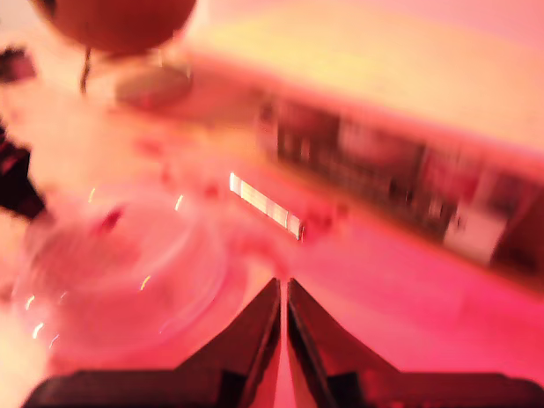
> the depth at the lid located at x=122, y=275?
0.356m
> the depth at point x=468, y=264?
0.391m
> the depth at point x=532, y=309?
0.351m
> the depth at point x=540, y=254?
0.401m
